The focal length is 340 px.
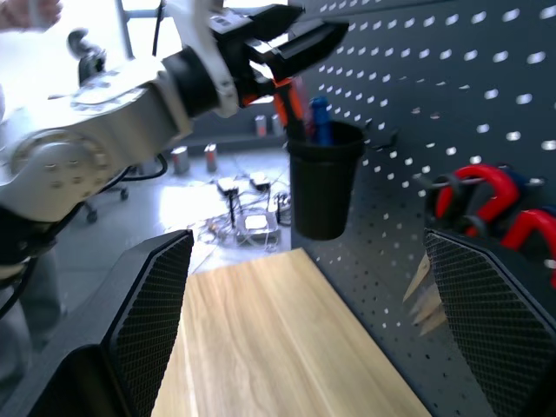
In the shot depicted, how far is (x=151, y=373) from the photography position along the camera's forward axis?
7.1cm

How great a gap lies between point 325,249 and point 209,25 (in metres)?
0.418

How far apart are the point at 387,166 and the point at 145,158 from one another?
232mm

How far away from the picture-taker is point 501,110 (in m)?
0.218

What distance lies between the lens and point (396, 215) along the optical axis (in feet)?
1.144

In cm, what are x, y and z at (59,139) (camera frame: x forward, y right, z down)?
(19.1, -12.1, -3.9)

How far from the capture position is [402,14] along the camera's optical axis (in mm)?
287

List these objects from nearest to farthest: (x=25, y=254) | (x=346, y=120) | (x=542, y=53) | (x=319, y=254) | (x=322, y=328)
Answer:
(x=542, y=53)
(x=25, y=254)
(x=346, y=120)
(x=322, y=328)
(x=319, y=254)

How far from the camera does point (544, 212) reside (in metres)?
0.186

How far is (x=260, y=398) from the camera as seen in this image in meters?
0.389

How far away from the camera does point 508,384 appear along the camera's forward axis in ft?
0.226

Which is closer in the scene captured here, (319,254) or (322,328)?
(322,328)

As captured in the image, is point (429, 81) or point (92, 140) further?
point (429, 81)

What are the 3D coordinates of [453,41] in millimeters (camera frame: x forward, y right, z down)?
(243, 128, -120)

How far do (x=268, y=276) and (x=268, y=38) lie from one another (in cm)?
42.5

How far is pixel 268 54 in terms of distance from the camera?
0.740 feet

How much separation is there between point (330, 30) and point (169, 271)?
21.7 centimetres

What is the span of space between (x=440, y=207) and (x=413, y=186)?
0.229 feet

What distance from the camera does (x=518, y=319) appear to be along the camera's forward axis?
0.218 ft

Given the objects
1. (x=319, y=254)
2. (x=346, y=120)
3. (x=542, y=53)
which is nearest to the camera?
(x=542, y=53)

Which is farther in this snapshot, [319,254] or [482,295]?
[319,254]

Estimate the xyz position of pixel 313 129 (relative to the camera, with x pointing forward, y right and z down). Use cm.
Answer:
(32.2, 3.6, -7.5)

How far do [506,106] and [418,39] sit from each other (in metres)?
0.099
